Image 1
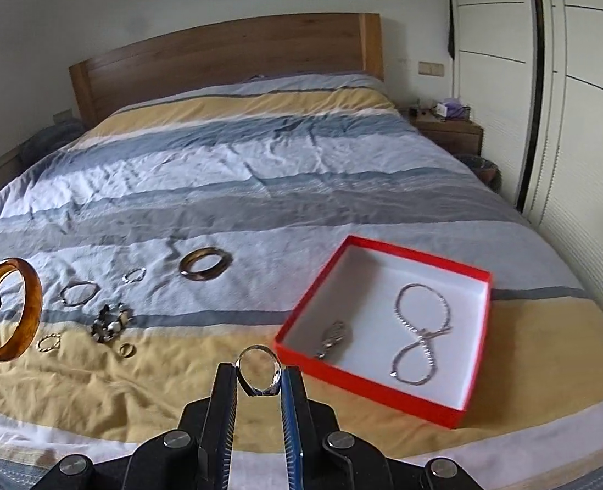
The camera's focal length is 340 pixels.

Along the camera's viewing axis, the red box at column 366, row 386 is 29 centimeters out.
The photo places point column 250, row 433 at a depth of 27 centimeters.
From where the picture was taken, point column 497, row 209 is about 61 centimeters away.
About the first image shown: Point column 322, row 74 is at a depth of 163 centimeters.
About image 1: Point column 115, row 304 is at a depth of 43 centimeters.
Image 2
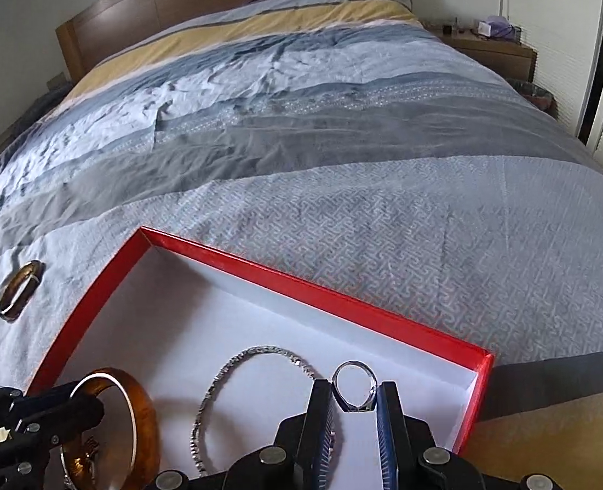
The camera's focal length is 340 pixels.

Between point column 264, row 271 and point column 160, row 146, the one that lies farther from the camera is point column 160, row 146.
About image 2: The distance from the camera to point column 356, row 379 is 14 centimeters.
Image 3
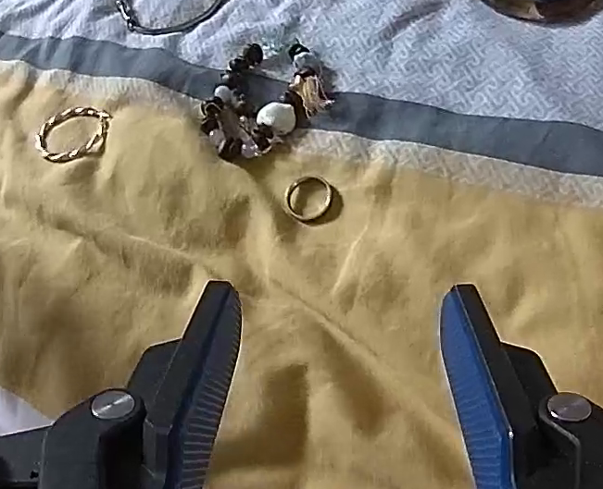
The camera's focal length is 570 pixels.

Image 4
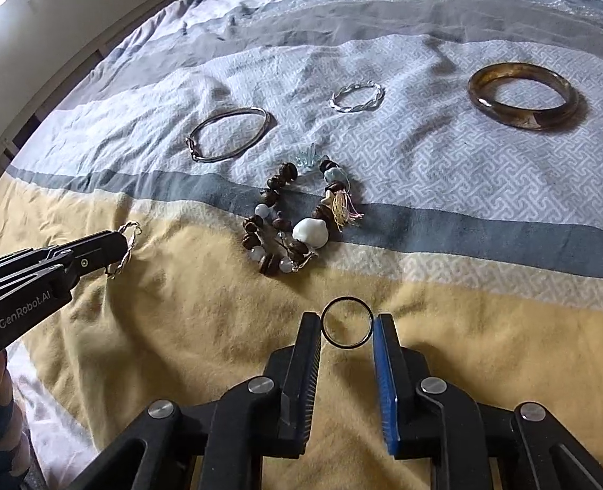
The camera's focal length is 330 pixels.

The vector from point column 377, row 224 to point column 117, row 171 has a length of 26 centimeters.
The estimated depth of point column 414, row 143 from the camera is 17 centimeters.
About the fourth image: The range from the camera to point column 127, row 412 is 14 centimeters.
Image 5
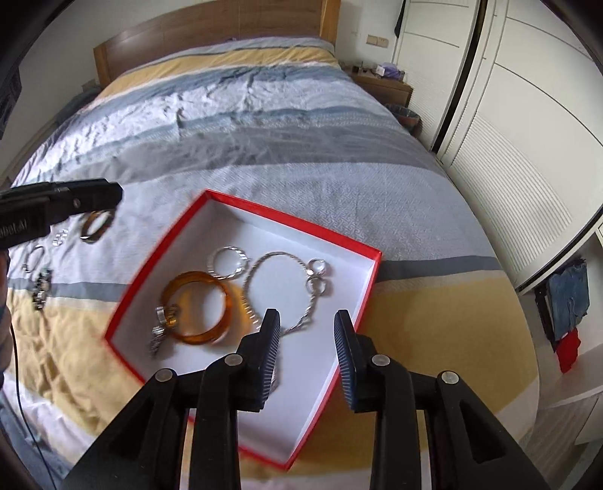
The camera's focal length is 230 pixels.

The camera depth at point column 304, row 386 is 18 centimeters.
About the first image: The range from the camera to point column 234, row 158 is 92 centimeters.
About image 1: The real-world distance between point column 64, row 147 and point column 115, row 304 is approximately 143 centimeters.
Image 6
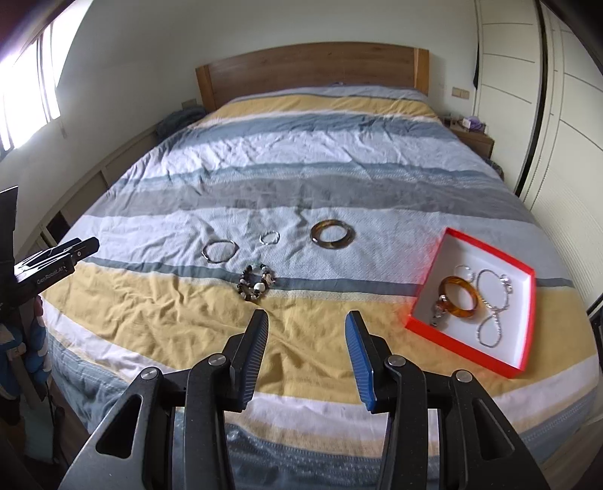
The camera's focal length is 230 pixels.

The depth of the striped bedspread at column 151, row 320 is 33 centimeters.
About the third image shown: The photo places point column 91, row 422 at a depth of 8 centimeters.
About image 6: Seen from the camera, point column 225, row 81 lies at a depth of 142 centimeters.
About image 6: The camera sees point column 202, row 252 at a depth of 43 centimeters.
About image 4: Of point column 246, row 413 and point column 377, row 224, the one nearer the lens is point column 246, row 413.
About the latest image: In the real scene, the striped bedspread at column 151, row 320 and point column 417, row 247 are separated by 49 centimeters, point to point.
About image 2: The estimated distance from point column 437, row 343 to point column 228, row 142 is 30 centimeters.
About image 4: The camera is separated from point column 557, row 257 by 11 centimeters.
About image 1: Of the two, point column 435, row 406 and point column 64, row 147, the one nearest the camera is point column 435, row 406.
